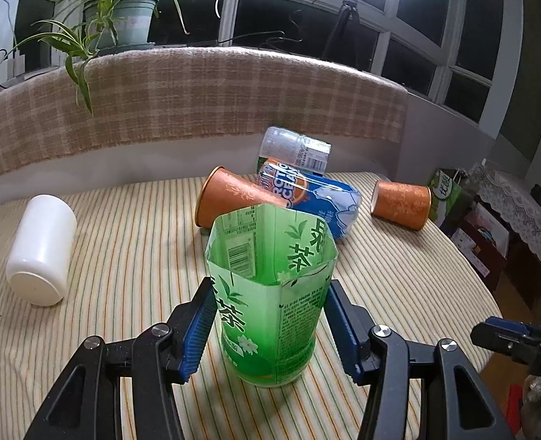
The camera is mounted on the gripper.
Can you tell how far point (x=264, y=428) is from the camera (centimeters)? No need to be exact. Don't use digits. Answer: twelve centimetres
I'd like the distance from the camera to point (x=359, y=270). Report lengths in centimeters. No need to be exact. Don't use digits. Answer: twenty-six centimetres
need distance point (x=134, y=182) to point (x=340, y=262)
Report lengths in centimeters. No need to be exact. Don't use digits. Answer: thirty-two centimetres
